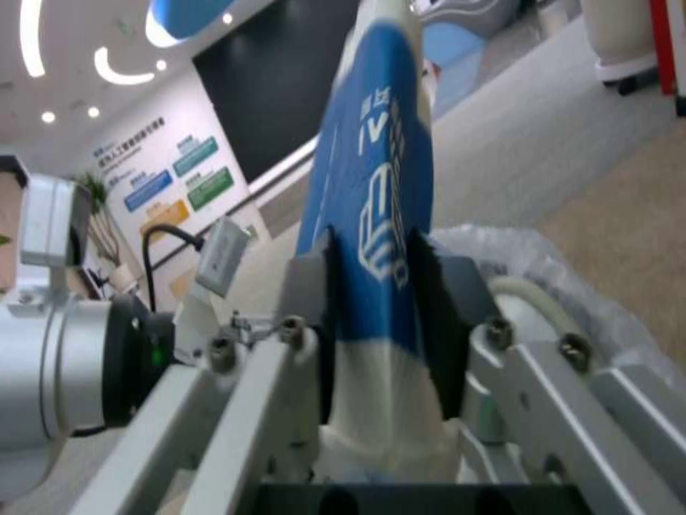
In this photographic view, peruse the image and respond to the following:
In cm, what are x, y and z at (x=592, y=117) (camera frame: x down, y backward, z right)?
(-41.4, -139.0, 99.9)

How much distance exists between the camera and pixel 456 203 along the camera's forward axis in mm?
1501

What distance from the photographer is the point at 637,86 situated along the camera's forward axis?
137.2 cm

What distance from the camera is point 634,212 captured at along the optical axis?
838 mm

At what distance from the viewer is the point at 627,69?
4.395 ft

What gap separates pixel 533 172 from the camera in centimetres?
131.9

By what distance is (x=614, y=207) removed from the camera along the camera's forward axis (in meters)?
0.90

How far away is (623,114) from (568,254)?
731mm

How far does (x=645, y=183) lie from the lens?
90.1 centimetres

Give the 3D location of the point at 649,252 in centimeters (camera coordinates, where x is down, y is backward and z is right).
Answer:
(-0.4, -72.6, 64.2)

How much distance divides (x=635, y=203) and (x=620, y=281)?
0.866 feet

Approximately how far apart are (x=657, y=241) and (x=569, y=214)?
0.841 feet

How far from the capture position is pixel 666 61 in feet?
3.75

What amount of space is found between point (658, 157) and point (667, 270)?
438 millimetres

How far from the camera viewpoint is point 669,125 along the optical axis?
1040 mm

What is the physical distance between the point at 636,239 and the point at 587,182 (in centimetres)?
33.3

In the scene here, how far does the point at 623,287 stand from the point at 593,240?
17.5 centimetres

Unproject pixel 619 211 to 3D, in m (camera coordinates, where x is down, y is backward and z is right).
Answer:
(-0.083, -0.875, 0.698)
